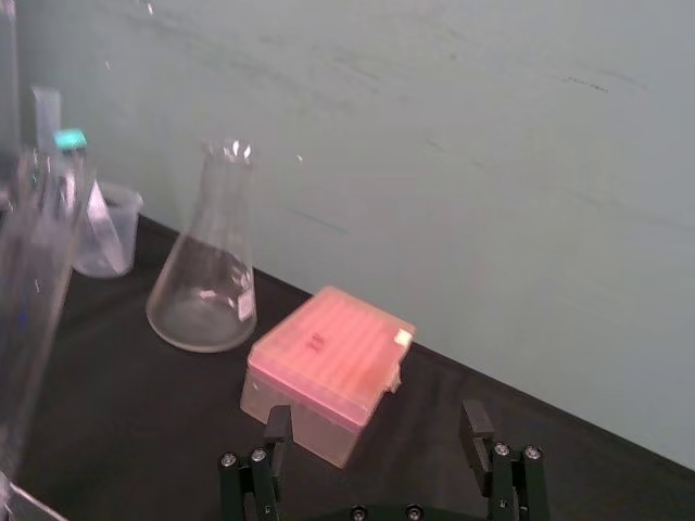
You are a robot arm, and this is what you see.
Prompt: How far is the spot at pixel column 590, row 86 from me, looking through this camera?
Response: Its depth is about 52.6 cm.

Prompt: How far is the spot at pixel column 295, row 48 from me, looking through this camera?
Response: Its depth is about 64.1 cm.

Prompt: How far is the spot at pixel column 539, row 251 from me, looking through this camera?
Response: Its depth is about 60.8 cm.

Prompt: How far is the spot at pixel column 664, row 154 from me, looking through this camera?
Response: Its depth is about 52.0 cm.

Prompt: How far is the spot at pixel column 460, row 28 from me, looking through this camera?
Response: Its depth is about 55.7 cm.

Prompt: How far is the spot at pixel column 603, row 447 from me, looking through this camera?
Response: Its depth is about 37.9 cm.

